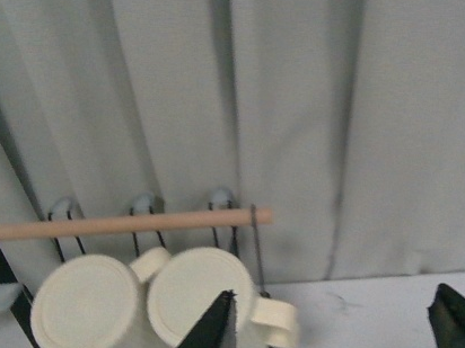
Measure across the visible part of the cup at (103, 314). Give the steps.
Physical size ~ 7.7 cm
Edges: (30, 316), (146, 314)
Size in pixels = sqrt((146 - 30)**2 + (316 - 314)**2) = 116 px
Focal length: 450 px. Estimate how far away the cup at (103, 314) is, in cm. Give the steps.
Depth = focal length * physical size / size in pixels = 450 * 7.7 / 116 = 29.9 cm
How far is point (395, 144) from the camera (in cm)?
37.7
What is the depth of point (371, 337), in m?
0.460
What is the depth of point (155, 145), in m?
0.367
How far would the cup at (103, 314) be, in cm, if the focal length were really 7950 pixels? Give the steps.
Depth = focal length * physical size / size in pixels = 7950 * 7.7 / 116 = 527.7 cm
